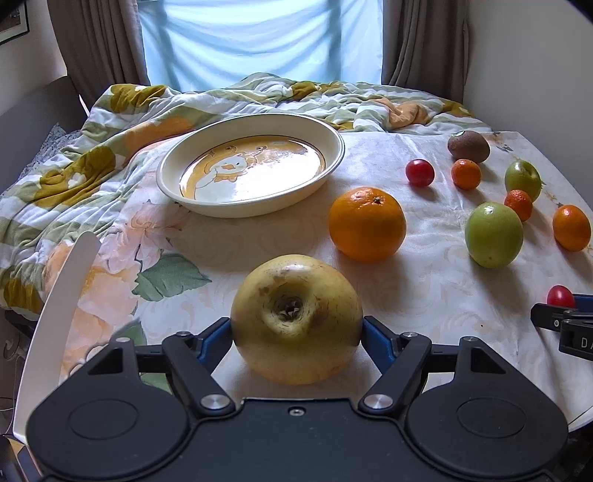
Measured from the camera, the surface at column 302, row 343 is 11 cm away.
In camera coordinates, the surface at column 218, row 350 has a depth of 12 cm.
Looking through the camera, the surface at column 252, row 218 is about 24 cm away.
As the crow flies, the surface at column 486, row 263 to the surface at column 302, row 343 is 17 cm.
The depth at the surface at column 456, row 144 is 29 cm.
Going straight from the surface at column 252, row 218 to the surface at column 218, row 350 covers 15 cm.
From the camera's viewpoint, the farther of the surface at column 396, row 42 and the surface at column 413, row 157 is the surface at column 396, row 42.
